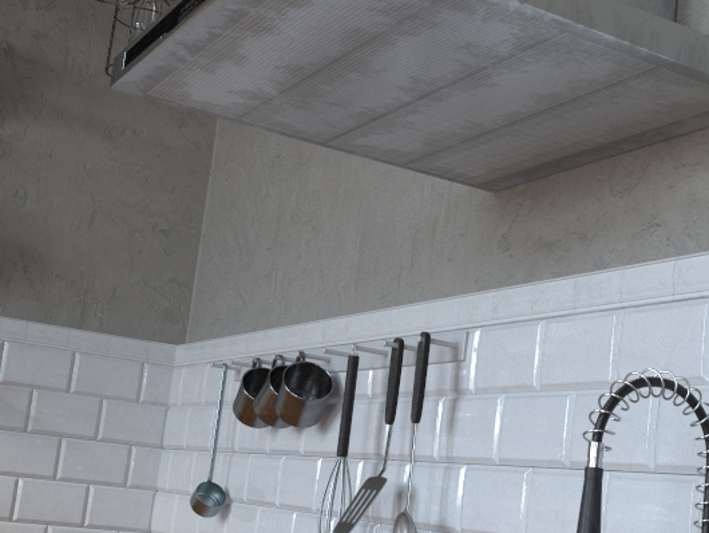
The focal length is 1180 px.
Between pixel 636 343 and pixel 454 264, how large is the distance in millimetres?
635

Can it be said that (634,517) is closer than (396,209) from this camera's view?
Yes

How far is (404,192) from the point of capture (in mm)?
2493

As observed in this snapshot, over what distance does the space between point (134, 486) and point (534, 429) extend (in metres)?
1.83

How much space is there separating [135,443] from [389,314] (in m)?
1.32

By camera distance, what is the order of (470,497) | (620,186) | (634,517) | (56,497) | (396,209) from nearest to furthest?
(634,517) < (620,186) < (470,497) < (396,209) < (56,497)

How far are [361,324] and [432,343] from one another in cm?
40

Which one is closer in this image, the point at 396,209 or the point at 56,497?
the point at 396,209

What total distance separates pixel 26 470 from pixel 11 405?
0.18m

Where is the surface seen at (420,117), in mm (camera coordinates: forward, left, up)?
(1798, -101, 225)

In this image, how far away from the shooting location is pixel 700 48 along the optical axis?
1.48 metres

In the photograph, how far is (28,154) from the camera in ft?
11.2

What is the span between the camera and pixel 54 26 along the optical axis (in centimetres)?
349

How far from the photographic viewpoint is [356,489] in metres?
2.34

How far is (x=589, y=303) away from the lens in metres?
1.79

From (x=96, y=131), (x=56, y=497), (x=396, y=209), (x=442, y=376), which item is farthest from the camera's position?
(x=96, y=131)

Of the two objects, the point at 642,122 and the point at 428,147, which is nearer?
the point at 642,122

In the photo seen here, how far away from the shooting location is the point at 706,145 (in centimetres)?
168

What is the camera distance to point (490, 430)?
6.41 feet

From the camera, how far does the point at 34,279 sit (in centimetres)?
338

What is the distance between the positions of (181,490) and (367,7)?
2084mm

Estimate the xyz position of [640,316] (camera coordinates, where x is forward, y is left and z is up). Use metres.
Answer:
(1.67, -0.41, -0.07)

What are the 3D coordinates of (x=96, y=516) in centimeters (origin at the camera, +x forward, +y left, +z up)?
(333, 71, -69)
